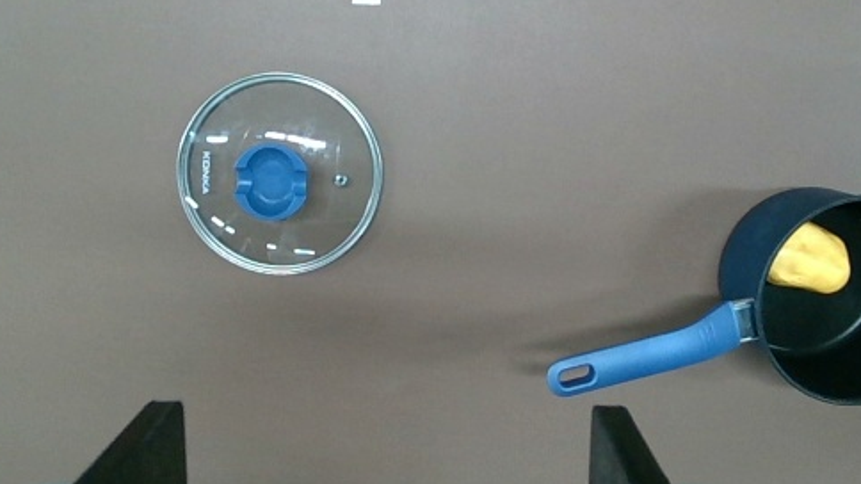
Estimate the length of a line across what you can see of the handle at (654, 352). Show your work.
Physical size ≈ 17.1 cm
Endpoints: (550, 388), (751, 319)
Size in pixels = sqrt((751 - 550)^2 + (388 - 319)^2) = 213 px
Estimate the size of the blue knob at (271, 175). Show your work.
Physical size ≈ 6.0 cm
Endpoints: (271, 145), (271, 219)
Size in pixels = 219 - 145 = 74 px
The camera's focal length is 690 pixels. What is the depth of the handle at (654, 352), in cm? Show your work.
Depth = focal length * physical size / size in pixels = 690 * 17.1 / 213 = 55.4 cm
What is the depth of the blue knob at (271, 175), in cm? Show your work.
Depth = focal length * physical size / size in pixels = 690 * 6.0 / 74 = 55.9 cm
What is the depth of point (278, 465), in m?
0.618
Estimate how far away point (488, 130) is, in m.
0.592
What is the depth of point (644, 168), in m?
0.602
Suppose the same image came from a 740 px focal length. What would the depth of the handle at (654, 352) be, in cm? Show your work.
Depth = focal length * physical size / size in pixels = 740 * 17.1 / 213 = 59.4 cm
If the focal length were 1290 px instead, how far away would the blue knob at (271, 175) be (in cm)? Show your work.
Depth = focal length * physical size / size in pixels = 1290 * 6.0 / 74 = 104.6 cm
